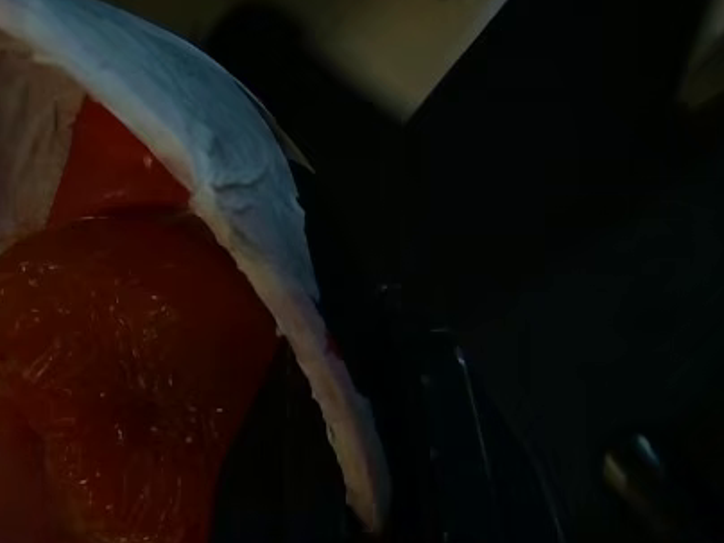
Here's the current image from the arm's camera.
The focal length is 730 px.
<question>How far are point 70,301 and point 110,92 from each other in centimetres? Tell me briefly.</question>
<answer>About 5.8 cm, straight-line.</answer>
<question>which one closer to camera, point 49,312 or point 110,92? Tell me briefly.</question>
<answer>Pretty sure it's point 110,92.</answer>
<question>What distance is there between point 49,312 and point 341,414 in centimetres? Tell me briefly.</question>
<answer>Approximately 6.3 cm.</answer>
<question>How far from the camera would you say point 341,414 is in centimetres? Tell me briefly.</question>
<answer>About 6.7 cm.</answer>
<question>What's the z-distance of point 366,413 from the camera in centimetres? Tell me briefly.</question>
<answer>I'd estimate 6.8 cm.</answer>
